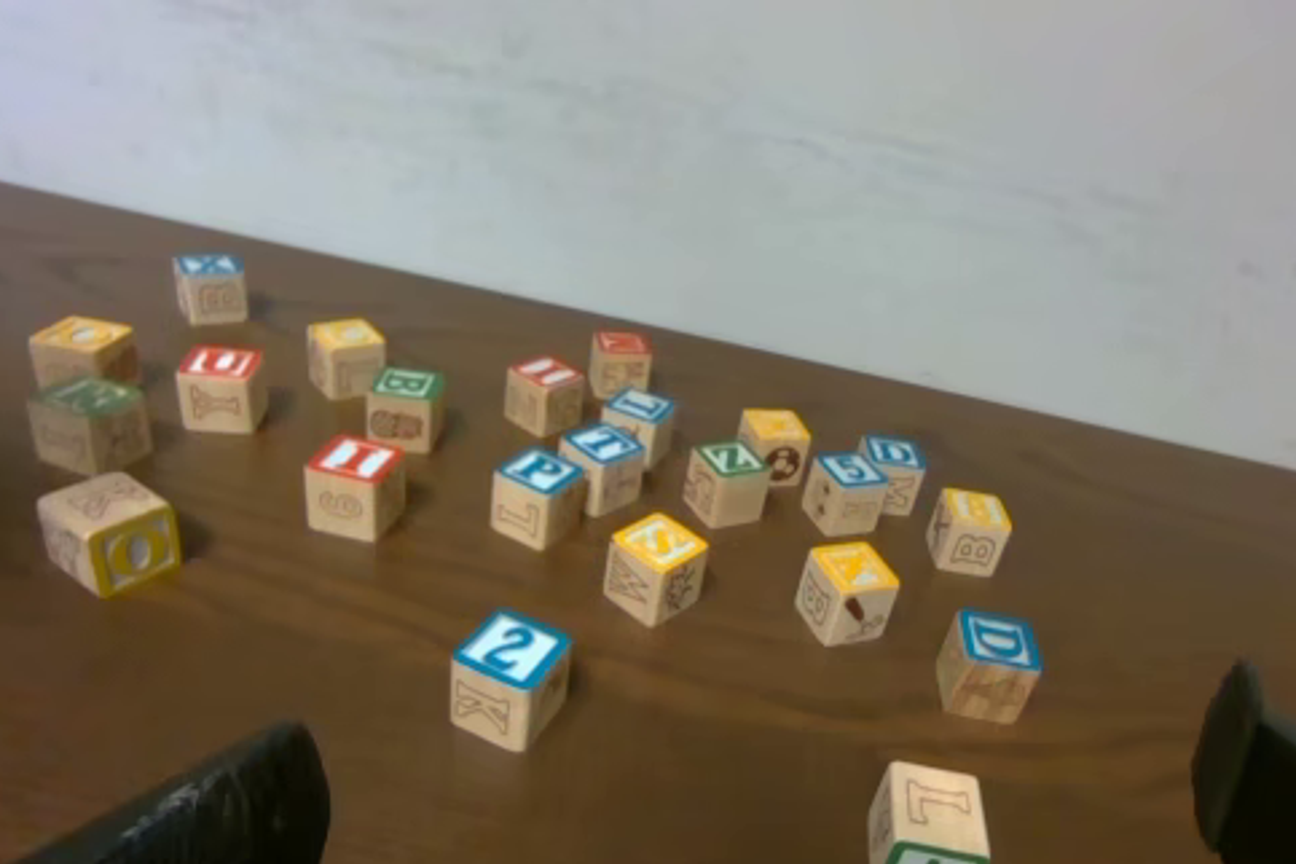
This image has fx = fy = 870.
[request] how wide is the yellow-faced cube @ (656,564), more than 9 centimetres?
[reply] No.
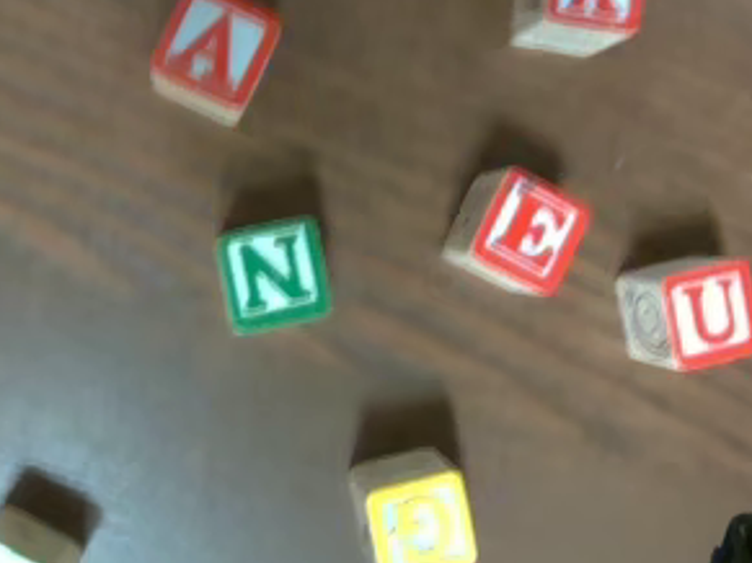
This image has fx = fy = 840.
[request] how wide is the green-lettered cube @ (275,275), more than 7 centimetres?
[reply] No.
